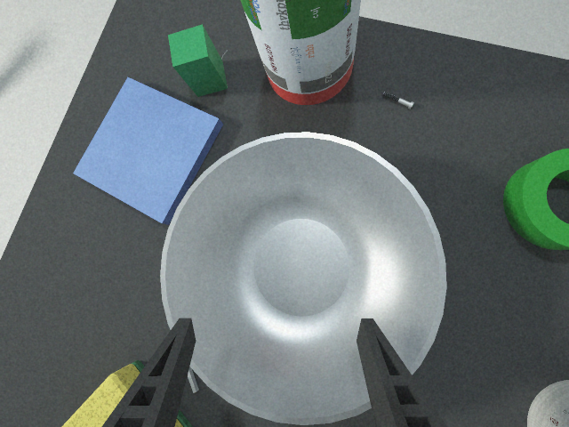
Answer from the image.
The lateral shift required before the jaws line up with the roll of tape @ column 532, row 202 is 6 inches right.
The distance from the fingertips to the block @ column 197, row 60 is 7 inches.
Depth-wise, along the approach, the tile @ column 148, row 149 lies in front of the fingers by 5 inches.
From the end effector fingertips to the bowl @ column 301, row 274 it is 3 inches.
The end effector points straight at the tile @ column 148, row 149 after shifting 4 inches left and 1 inch up.
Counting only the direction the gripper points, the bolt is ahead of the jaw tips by 5 inches.
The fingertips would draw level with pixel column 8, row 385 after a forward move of 2 inches.
